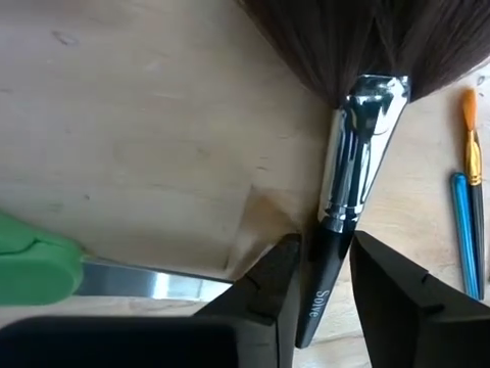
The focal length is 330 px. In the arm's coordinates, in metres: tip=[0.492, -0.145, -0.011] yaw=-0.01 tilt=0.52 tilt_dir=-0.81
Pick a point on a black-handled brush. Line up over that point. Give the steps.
Black-handled brush: at (345, 204)
Where the gripper would land: (325, 244)
Offset right in the picture ≈ 0.003 m
Offset up in the picture ≈ 0.021 m
Picture right, in the arm's axes = (cos(yaw), sin(yaw)) = (cos(-0.01), sin(-0.01)) = (1.000, -0.010)
Picture up, in the arm's axes = (-sin(yaw), cos(yaw)) = (0.010, 1.000)
Move = offset right * picture right + offset up * picture up = 0.003 * (1.000, -0.010) + 0.021 * (0.010, 1.000) = (0.003, 0.021) m
Target = tip + move = (0.492, -0.145) + (0.003, 0.021) = (0.495, -0.124) m
Distance to move = sqrt(0.003^2 + 0.021^2) = 0.021 m
Lined up already (within 0.02 m)? 0.021 >= 0.02, so no
